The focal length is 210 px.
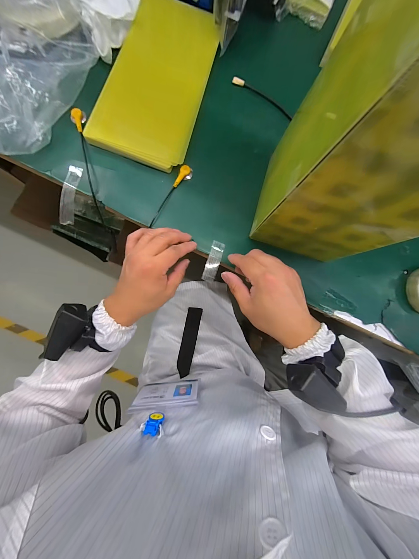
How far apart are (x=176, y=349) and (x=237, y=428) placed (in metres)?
0.225

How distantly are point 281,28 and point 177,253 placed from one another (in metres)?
0.475

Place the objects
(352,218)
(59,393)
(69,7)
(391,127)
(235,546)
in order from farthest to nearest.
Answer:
(69,7), (59,393), (352,218), (235,546), (391,127)

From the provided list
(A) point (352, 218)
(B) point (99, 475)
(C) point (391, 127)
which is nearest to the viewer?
(C) point (391, 127)

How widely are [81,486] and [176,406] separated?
0.127 meters

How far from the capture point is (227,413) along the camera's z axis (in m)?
0.286

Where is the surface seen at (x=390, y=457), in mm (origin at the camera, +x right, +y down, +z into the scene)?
(202, 199, 235)

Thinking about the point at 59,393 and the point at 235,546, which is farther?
the point at 59,393

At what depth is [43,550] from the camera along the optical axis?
13.7cm

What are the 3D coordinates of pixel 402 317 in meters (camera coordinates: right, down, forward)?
(0.326, 0.064, 0.356)

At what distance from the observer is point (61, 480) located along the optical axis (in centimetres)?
16.9

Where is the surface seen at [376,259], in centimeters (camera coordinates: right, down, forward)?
(28.9, -3.5, 36.5)

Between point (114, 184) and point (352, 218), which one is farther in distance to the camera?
point (114, 184)

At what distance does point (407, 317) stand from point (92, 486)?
48.2 centimetres

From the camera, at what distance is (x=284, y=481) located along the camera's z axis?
0.641 feet

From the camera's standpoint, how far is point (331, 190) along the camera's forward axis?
0.613 feet

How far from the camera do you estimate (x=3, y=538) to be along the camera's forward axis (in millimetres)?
134

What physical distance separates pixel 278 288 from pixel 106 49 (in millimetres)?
451

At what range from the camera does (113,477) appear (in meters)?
0.183

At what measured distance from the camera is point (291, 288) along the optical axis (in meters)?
0.248

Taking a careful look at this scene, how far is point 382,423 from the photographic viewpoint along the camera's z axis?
24.5 centimetres

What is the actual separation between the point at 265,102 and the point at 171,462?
0.531 m

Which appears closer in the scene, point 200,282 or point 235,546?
point 235,546
